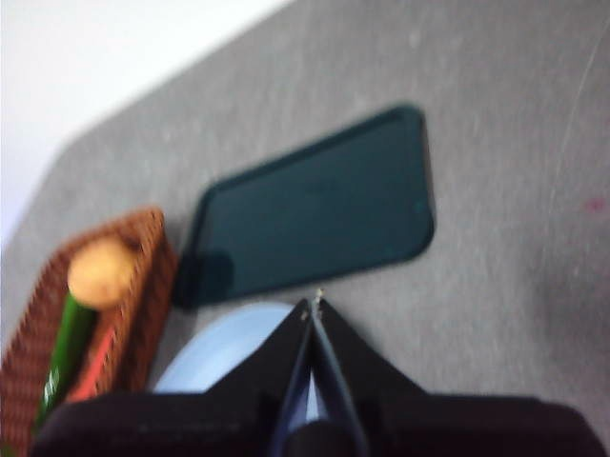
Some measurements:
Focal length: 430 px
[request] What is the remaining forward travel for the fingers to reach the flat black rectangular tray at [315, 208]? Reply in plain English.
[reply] The gripper's remaining advance to be level with the flat black rectangular tray at [315, 208] is 0.254 m.
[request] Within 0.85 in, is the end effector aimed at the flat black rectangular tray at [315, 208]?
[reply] no
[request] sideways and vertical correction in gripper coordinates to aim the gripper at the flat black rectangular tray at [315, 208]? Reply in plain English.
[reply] The alignment correction needed for the flat black rectangular tray at [315, 208] in the gripper frame is 0.002 m right and 0.050 m down.
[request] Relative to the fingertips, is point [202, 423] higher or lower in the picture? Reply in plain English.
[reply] In the picture, point [202, 423] appears lower than the fingertips.
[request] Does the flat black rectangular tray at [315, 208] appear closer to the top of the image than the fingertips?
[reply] Yes.
